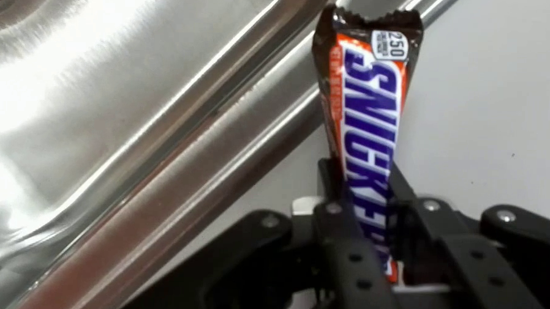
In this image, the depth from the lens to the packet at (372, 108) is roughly 0.152 m.
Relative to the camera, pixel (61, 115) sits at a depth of 0.318 m.
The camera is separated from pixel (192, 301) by 0.093 m.
